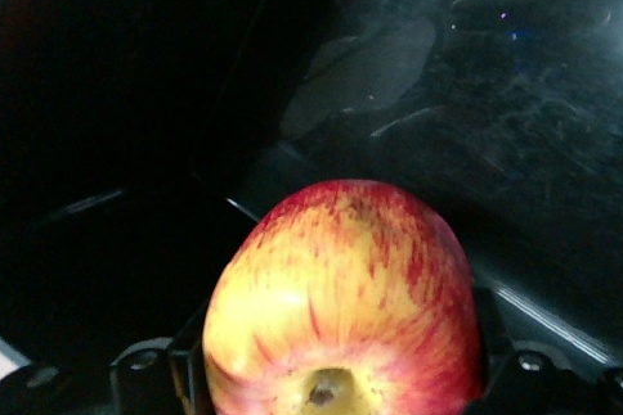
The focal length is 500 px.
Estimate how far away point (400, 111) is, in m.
0.190
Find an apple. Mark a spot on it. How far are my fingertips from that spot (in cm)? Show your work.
Where the fingertips would meet: pixel (353, 323), depth ≈ 16.4 cm
Apple: pixel (343, 323), depth ≈ 10.7 cm
Ahead = object depth − fingertip depth = 10.7 − 16.4 = -5.7 cm
Right of the fingertips ≈ 0.1 cm
Down from the fingertips ≈ -2.2 cm
Straight-line distance = √(ahead² + right² + down²) = √((-5.7)² + 0.1² + (-2.2)²) = 6.1 cm
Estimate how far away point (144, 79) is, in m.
0.164
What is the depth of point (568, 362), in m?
0.194
